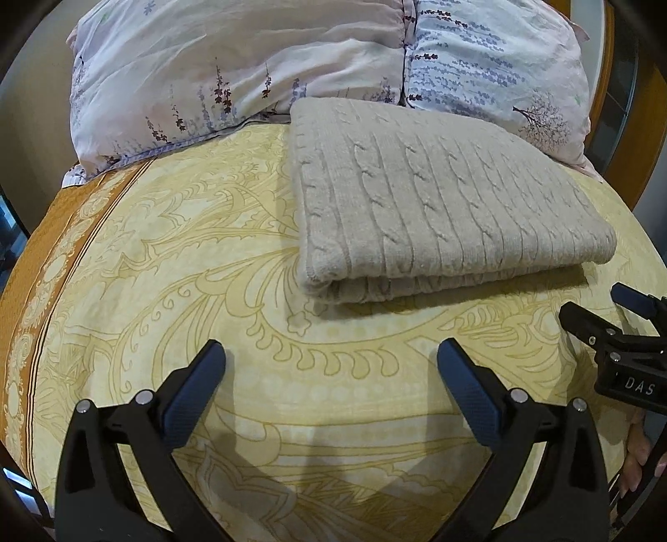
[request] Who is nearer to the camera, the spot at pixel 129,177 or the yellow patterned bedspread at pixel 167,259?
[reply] the yellow patterned bedspread at pixel 167,259
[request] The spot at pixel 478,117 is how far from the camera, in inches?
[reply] 10.1 in
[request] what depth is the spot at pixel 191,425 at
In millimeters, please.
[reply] 69 mm
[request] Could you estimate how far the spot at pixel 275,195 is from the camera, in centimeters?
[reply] 18.2 cm
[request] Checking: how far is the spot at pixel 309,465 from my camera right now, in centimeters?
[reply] 8.2 cm
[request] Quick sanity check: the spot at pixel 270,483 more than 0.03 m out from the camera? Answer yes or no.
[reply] yes
